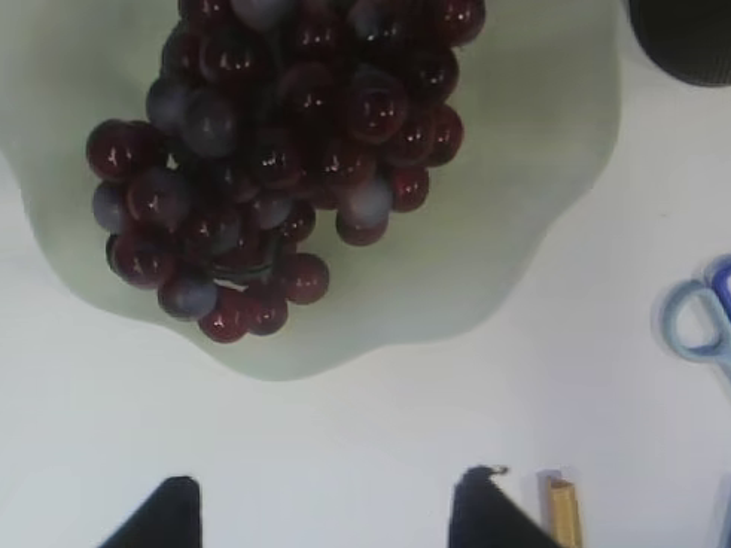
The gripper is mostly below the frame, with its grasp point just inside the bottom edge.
Question: How far are the fingers' ends from the pale green plate @ 506,225, in inches?
Answer: About 6.9 inches

